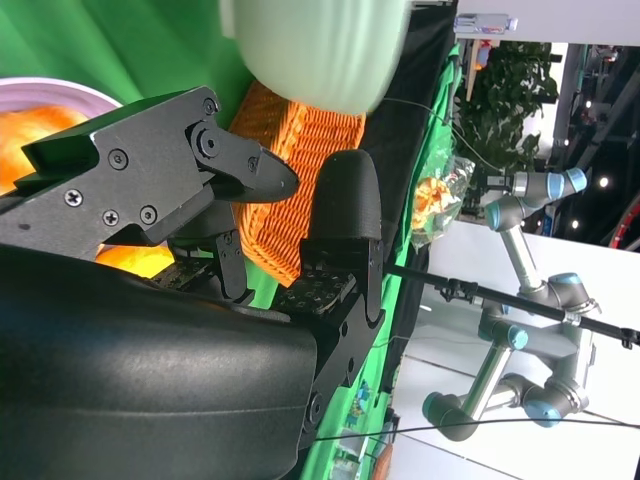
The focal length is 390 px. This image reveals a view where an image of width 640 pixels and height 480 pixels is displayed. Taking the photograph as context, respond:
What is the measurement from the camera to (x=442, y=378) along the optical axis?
5.842 ft

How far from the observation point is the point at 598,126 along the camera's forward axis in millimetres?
5192

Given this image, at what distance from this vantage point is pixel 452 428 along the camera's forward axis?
1.32 meters

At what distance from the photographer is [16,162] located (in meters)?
0.19

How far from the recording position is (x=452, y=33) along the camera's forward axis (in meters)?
1.14

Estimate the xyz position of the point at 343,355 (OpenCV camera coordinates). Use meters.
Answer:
(0.006, 0.038, 0.127)

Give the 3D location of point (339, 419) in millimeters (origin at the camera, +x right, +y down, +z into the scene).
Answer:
(28, 386, 827)

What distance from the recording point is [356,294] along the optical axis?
5.55 inches

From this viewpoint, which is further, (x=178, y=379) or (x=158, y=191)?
(x=158, y=191)

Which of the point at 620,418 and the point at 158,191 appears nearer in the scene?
the point at 158,191

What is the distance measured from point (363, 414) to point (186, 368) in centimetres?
97.6

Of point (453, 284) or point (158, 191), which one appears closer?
point (158, 191)

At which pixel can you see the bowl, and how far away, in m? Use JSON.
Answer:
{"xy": [315, 45], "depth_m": 0.221}

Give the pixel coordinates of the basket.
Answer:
[291, 161]

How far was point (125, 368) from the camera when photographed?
62mm

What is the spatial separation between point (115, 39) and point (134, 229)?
0.805ft

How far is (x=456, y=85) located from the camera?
1.22 metres

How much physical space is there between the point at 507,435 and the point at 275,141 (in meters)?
1.84

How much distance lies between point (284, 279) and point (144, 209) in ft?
1.09
